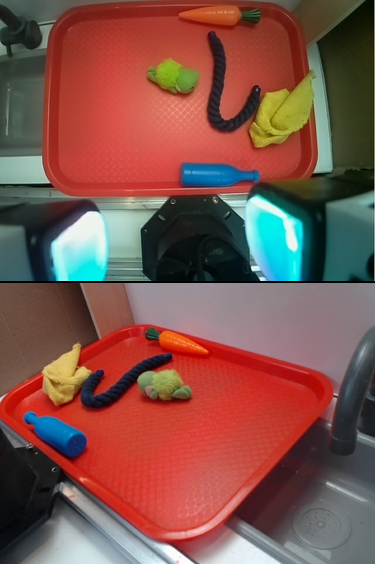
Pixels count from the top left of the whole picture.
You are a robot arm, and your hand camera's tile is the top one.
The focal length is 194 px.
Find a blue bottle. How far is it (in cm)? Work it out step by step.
Pixel: (216, 174)
Opposite edges: (181, 175), (259, 175)
Size in pixels = 259 − 181 = 78 px
True size ≈ 11.3 cm
Distance = focal length × true size / size in pixels = 194 × 11.3 / 78 = 28.1 cm
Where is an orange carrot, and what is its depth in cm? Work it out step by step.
Pixel: (214, 14)
Opposite edges: (178, 15), (259, 15)
Size in pixels = 259 − 178 = 81 px
True size ≈ 12.9 cm
Distance = focal length × true size / size in pixels = 194 × 12.9 / 81 = 30.9 cm
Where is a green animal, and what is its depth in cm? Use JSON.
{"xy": [174, 76], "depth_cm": 26.1}
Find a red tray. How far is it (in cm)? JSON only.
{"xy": [106, 141], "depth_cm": 29.1}
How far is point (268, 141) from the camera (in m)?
0.282
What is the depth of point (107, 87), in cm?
29.6
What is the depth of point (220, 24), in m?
0.300
